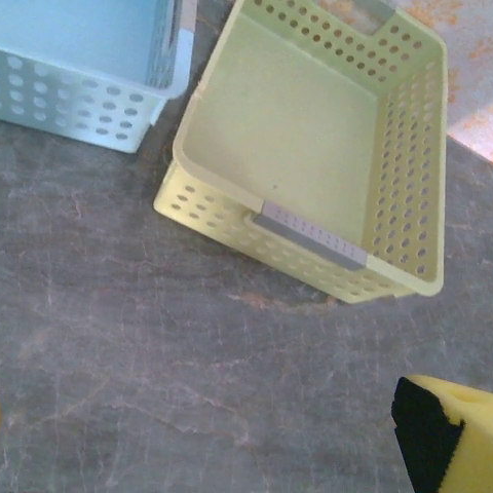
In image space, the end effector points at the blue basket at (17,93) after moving up.
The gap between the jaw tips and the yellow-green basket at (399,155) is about 37.5 cm.
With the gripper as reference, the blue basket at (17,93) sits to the left.
